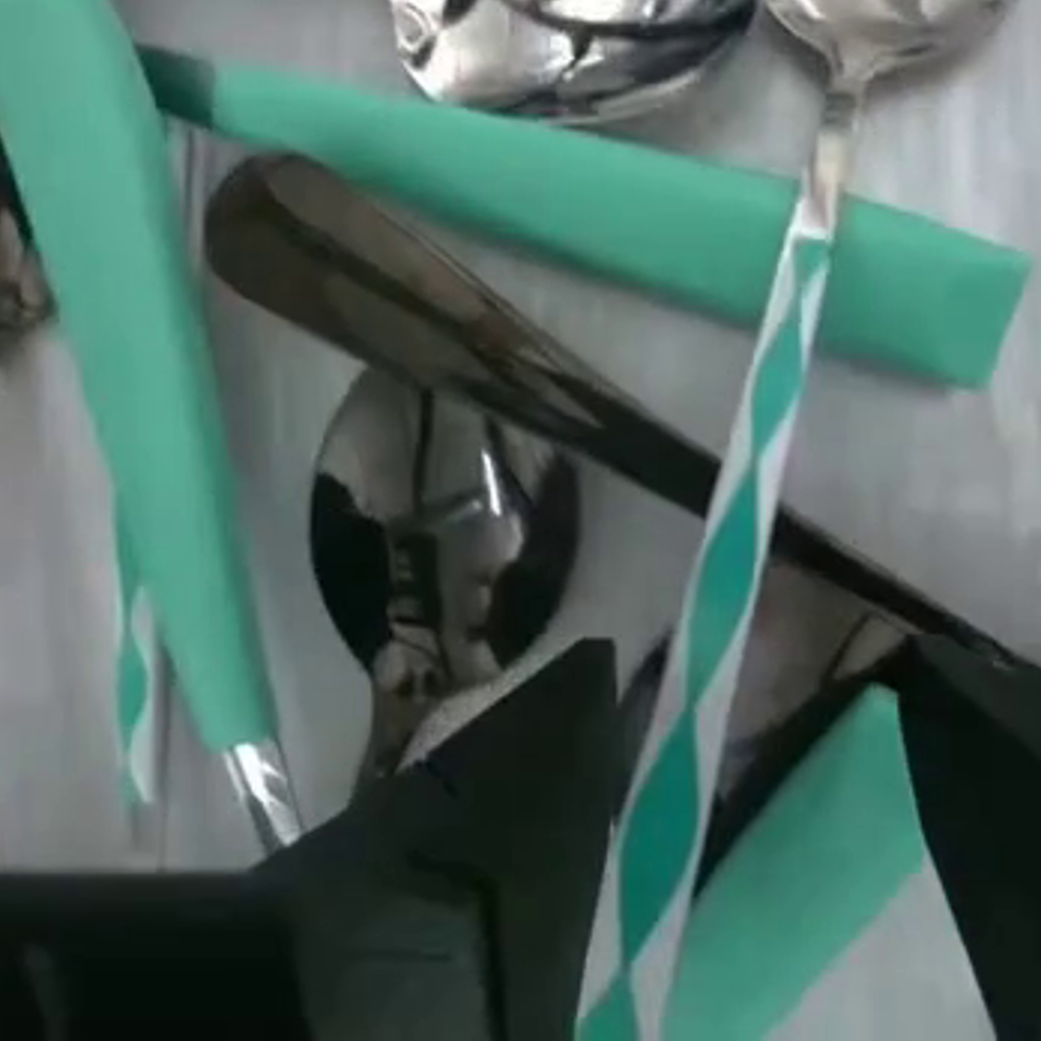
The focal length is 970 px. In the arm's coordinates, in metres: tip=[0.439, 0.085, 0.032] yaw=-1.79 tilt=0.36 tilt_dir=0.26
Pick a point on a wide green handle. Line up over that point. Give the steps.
Wide green handle: at (794, 866)
Going straight down, the gripper lands at: (753, 672)
Error right in the image ≈ 0.003 m
Error up in the image ≈ -0.029 m
Image right, in the arm's axes = (cos(yaw), sin(yaw)) = (cos(-1.79), sin(-1.79)) = (-0.217, -0.976)
Image up, in the arm's axes = (-sin(yaw), cos(yaw)) = (0.976, -0.217)
Move = error right × image right + error up × image up = 0.003 × (-0.217, -0.976) + (-0.029) × (0.976, -0.217) = (-0.029, 0.003) m
Target = tip + move = (0.439, 0.085) + (-0.029, 0.003) = (0.410, 0.088) m
Distance to move = √((-0.029)² + 0.003²) = 0.029 m
Lined up before moving (within 0.02 m)? 0.029 ≥ 0.02, so no
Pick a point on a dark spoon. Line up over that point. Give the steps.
Dark spoon: at (507, 318)
Going straight down, the gripper lands at: (753, 672)
Error right in the image ≈ -0.034 m
Error up in the image ≈ 0.043 m
Image right, in the arm's axes = (cos(yaw), sin(yaw)) = (cos(-1.79), sin(-1.79)) = (-0.217, -0.976)
Image up, in the arm's axes = (-sin(yaw), cos(yaw)) = (0.976, -0.217)
Move = error right × image right + error up × image up = -0.034 × (-0.217, -0.976) + 0.043 × (0.976, -0.217) = (0.049, 0.024) m
Target = tip + move = (0.439, 0.085) + (0.049, 0.024) = (0.488, 0.109) m
Distance to move = √(0.049² + 0.024²) = 0.055 m
Lined up before moving (within 0.02 m)? 0.055 ≥ 0.02, so no
